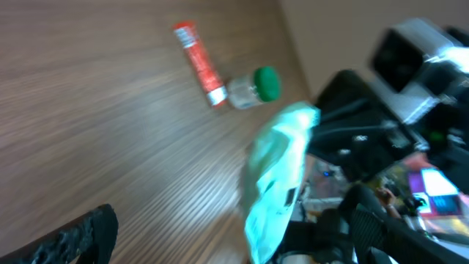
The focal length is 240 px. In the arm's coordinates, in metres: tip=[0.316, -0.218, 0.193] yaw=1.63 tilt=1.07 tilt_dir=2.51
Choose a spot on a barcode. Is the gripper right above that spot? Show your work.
Barcode: pixel (186, 37)
Where the gripper would land: (65, 205)
Offset right in the picture ≈ 0.126 m
Offset up in the picture ≈ 0.269 m
Picture right, in the arm's axes = (cos(yaw), sin(yaw)) = (cos(1.63), sin(1.63)) = (-0.059, 0.998)
Picture up, in the arm's axes = (-sin(yaw), cos(yaw)) = (-0.998, -0.059)
Move = offset right × picture right + offset up × picture up = 0.126 × (-0.059, 0.998) + 0.269 × (-0.998, -0.059) = (-0.276, 0.110) m
New position = tip + move = (0.316, -0.218) + (-0.276, 0.110) = (0.040, -0.108) m
Length of the move = √((-0.276)² + 0.110²) = 0.297 m
Lined up (within 0.02 m)? 0.297 ≥ 0.02, so no
